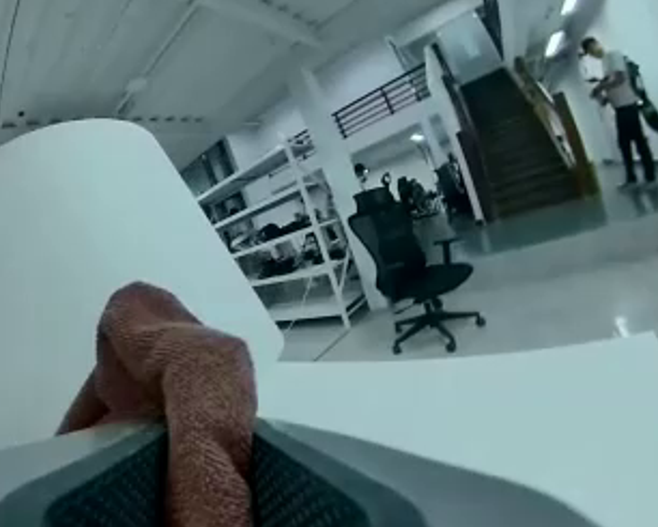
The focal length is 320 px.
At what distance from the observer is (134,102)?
9.107 ft

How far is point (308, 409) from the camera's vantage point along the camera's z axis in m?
0.511

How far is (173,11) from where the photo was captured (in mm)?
1883

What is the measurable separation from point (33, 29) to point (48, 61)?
0.392m

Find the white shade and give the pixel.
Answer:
(78, 278)

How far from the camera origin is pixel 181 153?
14.165ft

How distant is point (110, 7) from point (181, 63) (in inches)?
42.03

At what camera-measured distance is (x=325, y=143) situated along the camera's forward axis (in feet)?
10.951

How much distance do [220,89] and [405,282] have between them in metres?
2.949

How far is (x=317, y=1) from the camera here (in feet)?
8.282

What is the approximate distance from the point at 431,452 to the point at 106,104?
11.916 ft

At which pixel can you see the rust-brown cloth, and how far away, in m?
(186, 469), 0.077 m

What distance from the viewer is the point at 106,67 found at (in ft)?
6.722

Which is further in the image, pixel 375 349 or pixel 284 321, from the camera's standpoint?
pixel 284 321

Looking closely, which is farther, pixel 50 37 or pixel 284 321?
pixel 284 321

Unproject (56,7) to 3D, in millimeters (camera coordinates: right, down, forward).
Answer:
(-1550, -1686, 1223)

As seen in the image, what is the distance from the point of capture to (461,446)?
35.6cm

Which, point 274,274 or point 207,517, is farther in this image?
point 274,274

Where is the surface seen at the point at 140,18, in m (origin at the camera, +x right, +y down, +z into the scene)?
(-1.230, -1.852, 1.759)
